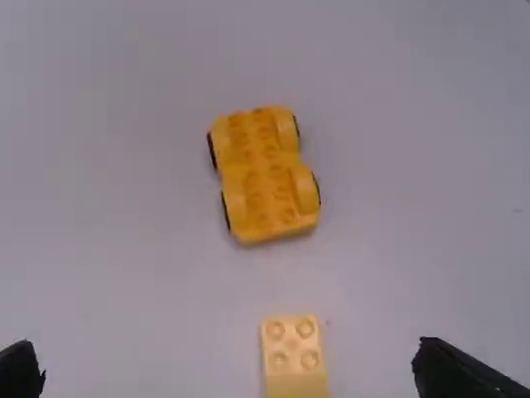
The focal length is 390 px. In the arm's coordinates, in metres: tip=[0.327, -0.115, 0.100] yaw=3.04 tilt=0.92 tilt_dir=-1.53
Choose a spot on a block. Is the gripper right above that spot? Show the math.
Block: at (296, 362)
Spot straight below the gripper: (272, 386)
Gap right in the image ≈ 0.014 m
Gap up in the image ≈ 0.011 m
Image right, in the arm's axes = (cos(yaw), sin(yaw)) = (cos(3.04), sin(3.04)) = (-0.995, 0.101)
Image up, in the arm's axes = (-sin(yaw), cos(yaw)) = (-0.101, -0.995)
Move = gap right · image right + gap up · image up = 0.014 · (-0.995, 0.101) + 0.011 · (-0.101, -0.995) = (-0.015, -0.010) m
Goal = tip + move = (0.327, -0.115) + (-0.015, -0.010) = (0.312, -0.125) m
Distance to move = √((-0.015)² + (-0.010)²) = 0.018 m
Lined up (within 0.02 m)? 0.018 < 0.02, so yes
